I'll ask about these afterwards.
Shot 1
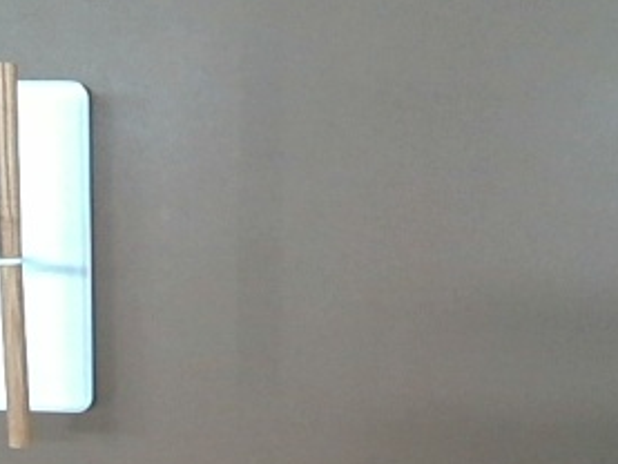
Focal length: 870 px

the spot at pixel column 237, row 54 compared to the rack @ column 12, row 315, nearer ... the rack @ column 12, row 315
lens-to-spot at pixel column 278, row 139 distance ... 0.626 metres
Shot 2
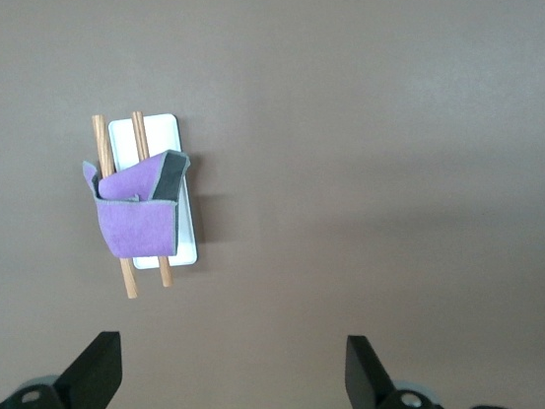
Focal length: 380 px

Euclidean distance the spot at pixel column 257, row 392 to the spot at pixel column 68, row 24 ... 0.673 metres
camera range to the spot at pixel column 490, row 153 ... 0.592 metres
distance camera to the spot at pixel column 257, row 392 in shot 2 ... 0.666 metres
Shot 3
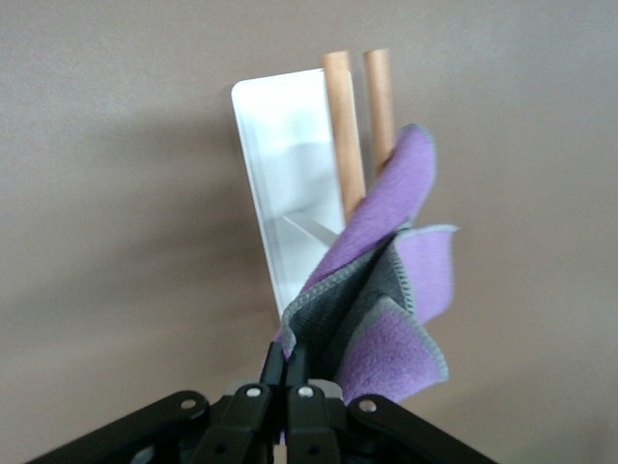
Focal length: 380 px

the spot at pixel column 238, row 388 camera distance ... 0.122 metres
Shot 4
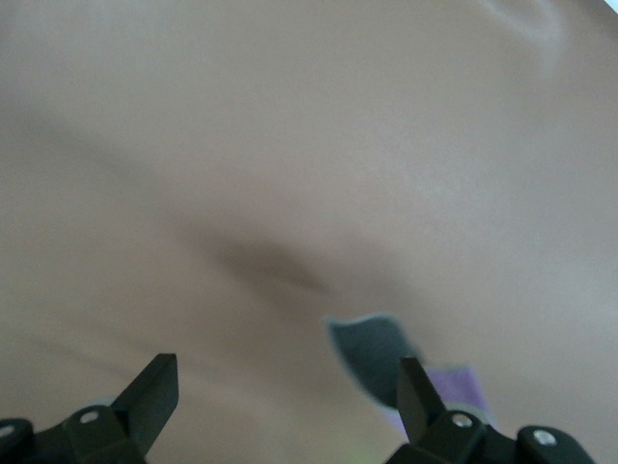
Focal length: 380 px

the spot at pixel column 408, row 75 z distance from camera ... 0.531 metres
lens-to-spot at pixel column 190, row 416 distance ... 0.633 metres
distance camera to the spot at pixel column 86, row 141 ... 0.493 metres
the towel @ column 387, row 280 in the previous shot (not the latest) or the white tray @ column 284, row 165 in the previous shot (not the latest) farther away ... the white tray
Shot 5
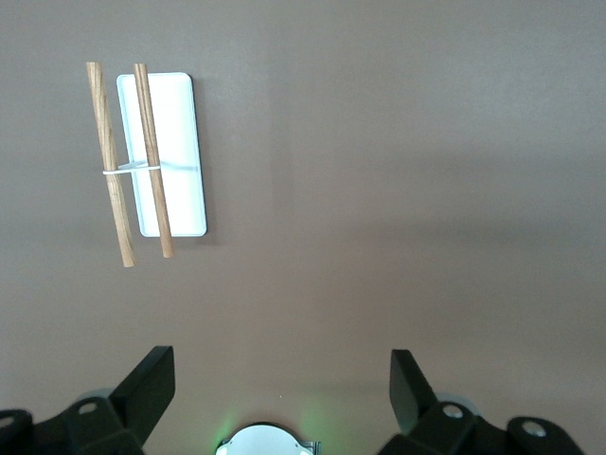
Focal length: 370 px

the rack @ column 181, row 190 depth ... 0.559 metres
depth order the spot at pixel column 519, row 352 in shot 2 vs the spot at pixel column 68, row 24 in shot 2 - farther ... the spot at pixel column 519, row 352 in shot 2
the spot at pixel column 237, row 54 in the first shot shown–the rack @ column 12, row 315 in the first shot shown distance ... 0.240 metres
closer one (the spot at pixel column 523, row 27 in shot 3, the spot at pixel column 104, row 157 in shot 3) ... the spot at pixel column 104, row 157 in shot 3
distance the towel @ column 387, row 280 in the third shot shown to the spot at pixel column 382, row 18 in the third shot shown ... 0.265 metres
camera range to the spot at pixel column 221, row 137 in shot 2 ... 0.590 metres
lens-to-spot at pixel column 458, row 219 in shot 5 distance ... 0.560 metres
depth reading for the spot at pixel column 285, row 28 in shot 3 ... 0.306 metres
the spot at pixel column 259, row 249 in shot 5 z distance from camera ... 0.588 metres
